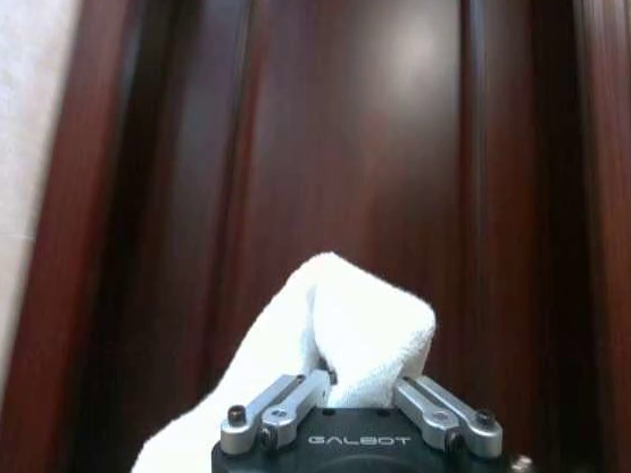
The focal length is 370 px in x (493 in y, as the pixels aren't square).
- I'm trying to tell which is farther from the camera, the spot at (583,291) or the spot at (571,3). Reply in plain English.
- Farther: the spot at (571,3)
- depth of the spot at (488,381)
A rough figure will do. Reply in plain English.
- It's 59 cm away.
- I'm checking: the spot at (575,284) further than 38 cm from the camera? Return a boolean.
- True
- Find the distance between the spot at (586,300) and the camera. A rough figure will do. Reply in plain English.
- Looks like 56 cm.
- How far is the spot at (428,8) from me, looking through this camera? A rough figure will do. Reply in plain English.
- Around 70 cm.
- How far back from the lens is the spot at (563,185)? A rough figure will do. Reply in plain English.
- The camera is 63 cm from the spot at (563,185).
